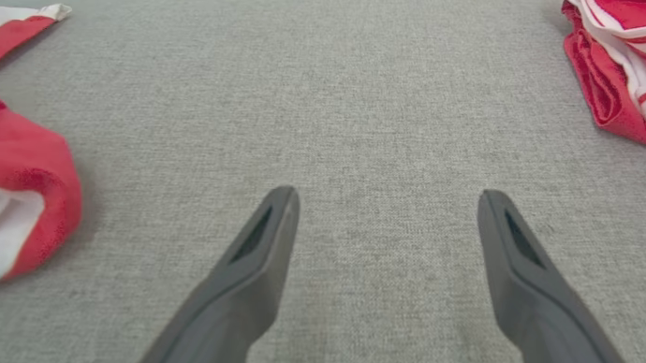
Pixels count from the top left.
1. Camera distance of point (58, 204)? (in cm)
17.5
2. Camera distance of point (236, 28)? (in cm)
28.7
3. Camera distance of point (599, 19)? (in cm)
22.3
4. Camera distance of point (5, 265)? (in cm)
17.2
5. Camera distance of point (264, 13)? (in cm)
30.0
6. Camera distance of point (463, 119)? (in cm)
20.3
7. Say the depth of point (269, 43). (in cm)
27.0
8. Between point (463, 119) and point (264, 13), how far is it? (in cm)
16.2
